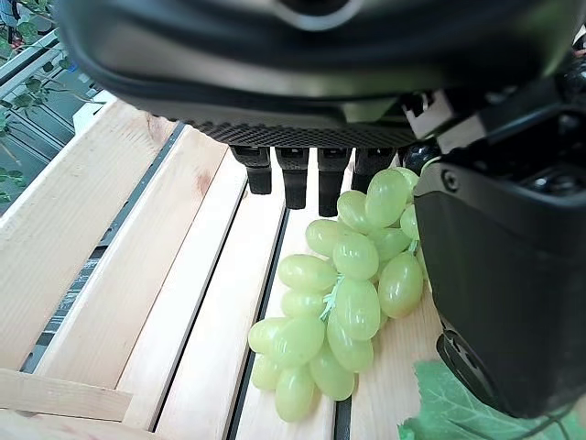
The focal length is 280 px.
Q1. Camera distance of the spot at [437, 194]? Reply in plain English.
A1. The spot at [437, 194] sits 2.7 inches from the camera.

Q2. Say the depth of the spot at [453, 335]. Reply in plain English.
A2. From the lens, the spot at [453, 335] is about 3.4 inches away.

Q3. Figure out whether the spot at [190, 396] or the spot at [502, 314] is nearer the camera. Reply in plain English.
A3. Comparing the spot at [502, 314] with the spot at [190, 396], the nearer to the camera is the spot at [502, 314].

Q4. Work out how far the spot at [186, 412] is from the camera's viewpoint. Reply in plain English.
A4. The distance between the camera and the spot at [186, 412] comes out to 6.9 inches.

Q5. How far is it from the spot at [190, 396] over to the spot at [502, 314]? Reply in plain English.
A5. The spot at [502, 314] lies at a distance from the spot at [190, 396] of about 7.3 inches.

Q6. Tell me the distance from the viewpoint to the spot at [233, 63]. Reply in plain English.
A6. The estimated depth of the spot at [233, 63] from the camera is 2.1 inches.

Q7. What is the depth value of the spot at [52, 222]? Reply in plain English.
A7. The spot at [52, 222] sits 8.6 inches from the camera.

